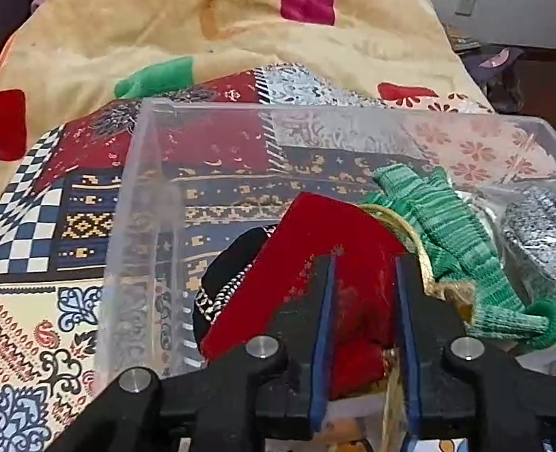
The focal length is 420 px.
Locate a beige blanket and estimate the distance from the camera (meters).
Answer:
(247,8), 0.524 meters

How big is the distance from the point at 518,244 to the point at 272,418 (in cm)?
14.4

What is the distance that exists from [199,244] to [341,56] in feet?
1.176

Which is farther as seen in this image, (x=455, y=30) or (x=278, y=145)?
(x=455, y=30)

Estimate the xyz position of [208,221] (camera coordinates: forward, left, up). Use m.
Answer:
(0.255, 0.043, 0.002)

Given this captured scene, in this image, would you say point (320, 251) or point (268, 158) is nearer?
point (320, 251)

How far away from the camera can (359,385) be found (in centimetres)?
12.2

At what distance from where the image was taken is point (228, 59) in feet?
1.400

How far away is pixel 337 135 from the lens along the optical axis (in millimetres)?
234

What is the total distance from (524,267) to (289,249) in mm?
101

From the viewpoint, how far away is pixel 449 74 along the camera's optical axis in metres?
0.552

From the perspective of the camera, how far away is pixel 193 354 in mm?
198

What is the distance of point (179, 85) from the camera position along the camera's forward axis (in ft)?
1.338

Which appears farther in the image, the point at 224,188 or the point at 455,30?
the point at 455,30

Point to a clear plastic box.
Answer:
[145,199]

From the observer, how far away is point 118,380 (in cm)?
7.8

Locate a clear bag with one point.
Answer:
(554, 247)

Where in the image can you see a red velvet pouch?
(343, 240)

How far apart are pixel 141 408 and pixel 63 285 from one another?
17.3cm

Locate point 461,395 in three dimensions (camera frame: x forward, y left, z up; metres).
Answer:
(0.070, -0.033, -0.034)

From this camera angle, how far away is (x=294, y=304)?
101 millimetres
